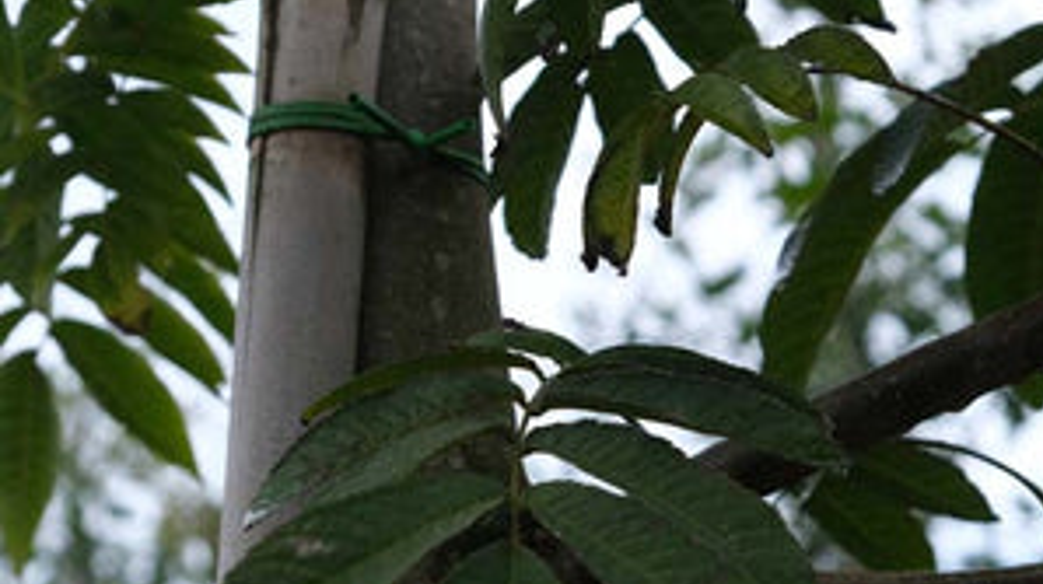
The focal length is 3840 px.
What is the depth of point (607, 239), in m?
1.41
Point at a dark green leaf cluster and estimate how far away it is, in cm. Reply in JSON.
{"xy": [526, 554], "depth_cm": 123.7}
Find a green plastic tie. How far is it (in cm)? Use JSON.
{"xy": [369, 127], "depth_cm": 154.5}
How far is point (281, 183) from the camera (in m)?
1.53
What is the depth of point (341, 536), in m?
1.25
